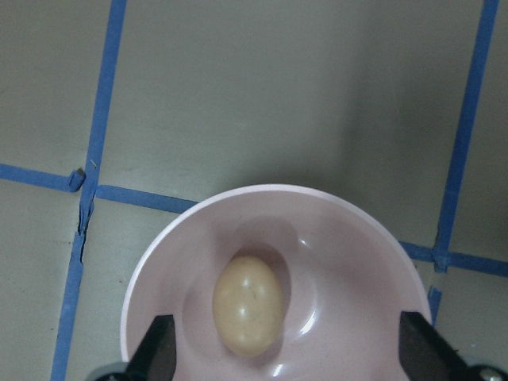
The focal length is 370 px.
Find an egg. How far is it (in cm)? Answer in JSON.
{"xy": [248, 291], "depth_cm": 20.7}
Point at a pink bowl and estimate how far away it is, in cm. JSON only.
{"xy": [348, 277], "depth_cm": 22.3}
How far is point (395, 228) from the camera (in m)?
0.243
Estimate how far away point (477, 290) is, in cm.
24.4
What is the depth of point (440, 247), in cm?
24.3
